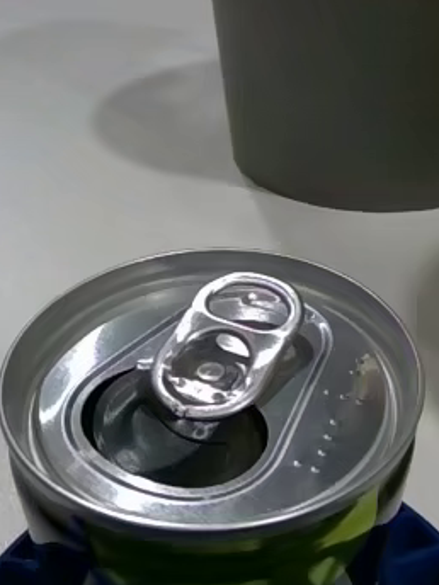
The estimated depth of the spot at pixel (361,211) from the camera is 32 centimeters.
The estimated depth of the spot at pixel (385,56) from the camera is 28 centimeters.
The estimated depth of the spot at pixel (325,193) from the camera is 33 centimeters.
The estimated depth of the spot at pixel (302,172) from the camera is 33 centimeters.
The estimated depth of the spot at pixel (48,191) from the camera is 36 centimeters.
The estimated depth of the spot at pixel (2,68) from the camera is 54 centimeters.
